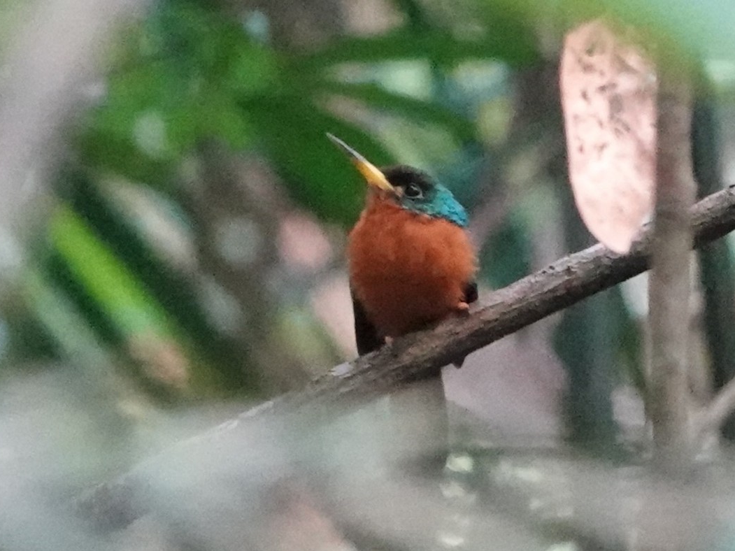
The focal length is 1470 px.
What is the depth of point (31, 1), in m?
0.292
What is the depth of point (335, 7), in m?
0.878
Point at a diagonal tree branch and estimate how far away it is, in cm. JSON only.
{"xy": [452, 335], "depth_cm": 61.5}
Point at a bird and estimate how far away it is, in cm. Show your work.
Location: (406, 253)
Endpoints: (401, 166), (411, 331)
Apparent span = √((411 − 401)² + (331 − 166)²) = 165 px
True span ≈ 7.8 cm
Depth = focal length × true span ÷ apparent span = 1470 × 7.8 ÷ 165 = 69.5 cm
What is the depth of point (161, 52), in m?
0.677
